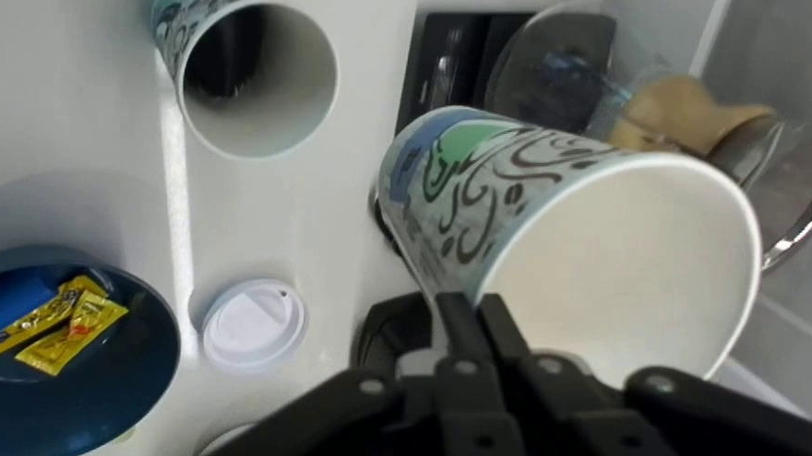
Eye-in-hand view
the dark blue bowl seen at [25, 426] compared to the white lid seen at [254, 323], nearer ... dark blue bowl
breadth of the white lid seen at [254, 323] (mm) ... 92
est. distance the dark blue bowl seen at [25, 426] to the white lid seen at [254, 323] (mm) ... 194
